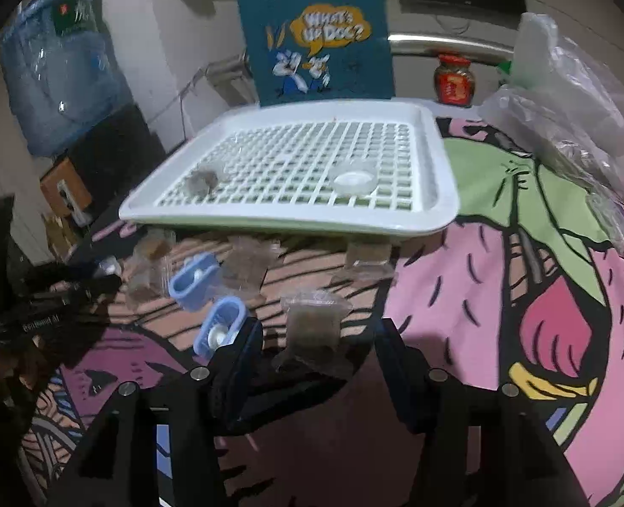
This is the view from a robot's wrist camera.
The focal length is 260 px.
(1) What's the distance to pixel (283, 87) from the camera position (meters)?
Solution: 0.426 m
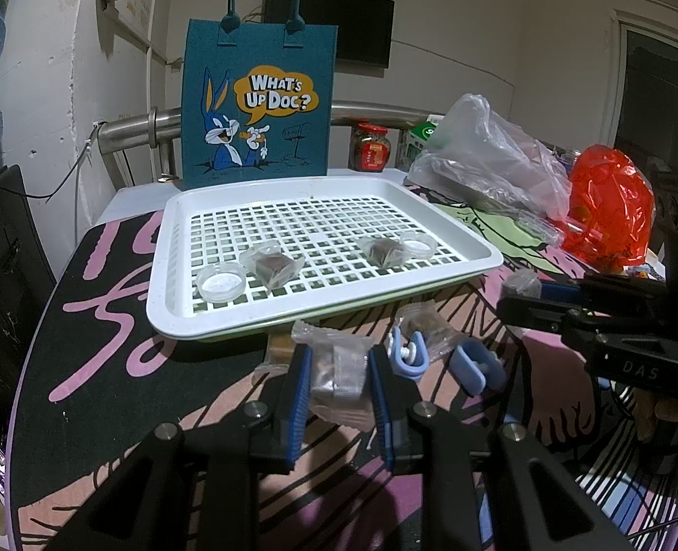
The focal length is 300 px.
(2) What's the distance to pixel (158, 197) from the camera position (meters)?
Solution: 0.414 m
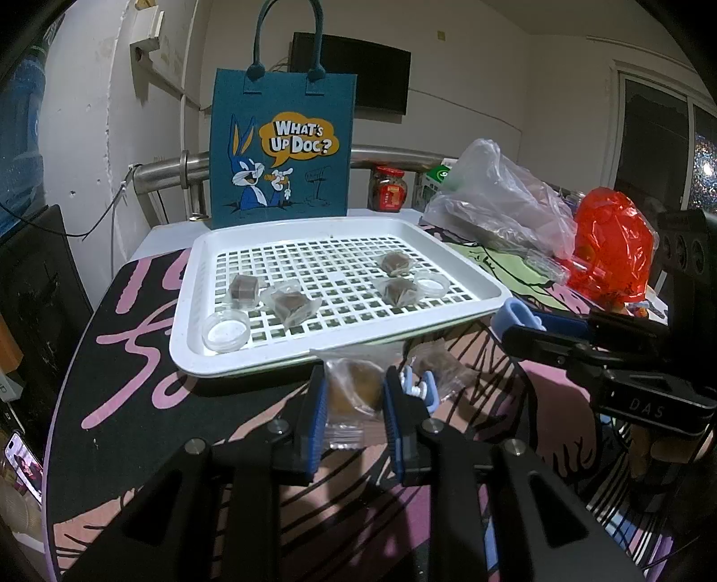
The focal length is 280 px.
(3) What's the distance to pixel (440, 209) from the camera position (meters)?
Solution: 0.497 m
